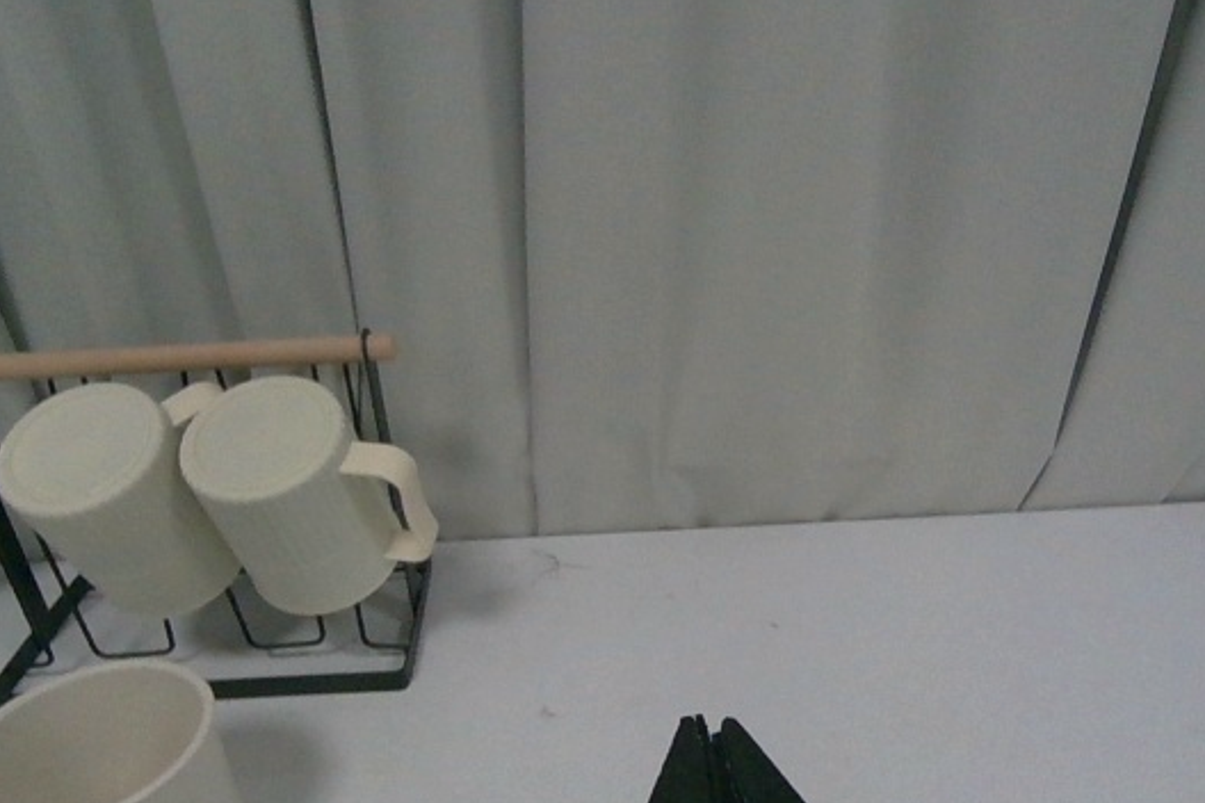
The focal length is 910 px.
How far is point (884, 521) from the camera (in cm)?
63.5
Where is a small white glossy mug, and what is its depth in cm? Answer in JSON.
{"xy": [87, 475], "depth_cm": 39.0}
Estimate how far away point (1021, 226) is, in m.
0.492
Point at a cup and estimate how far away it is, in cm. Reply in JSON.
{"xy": [92, 788], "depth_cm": 39.0}
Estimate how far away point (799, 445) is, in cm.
58.5
